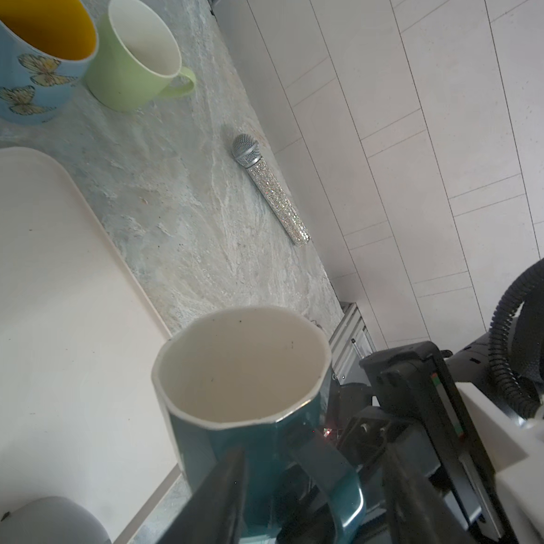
| gap fingertips the beige tray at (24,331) | 348 mm |
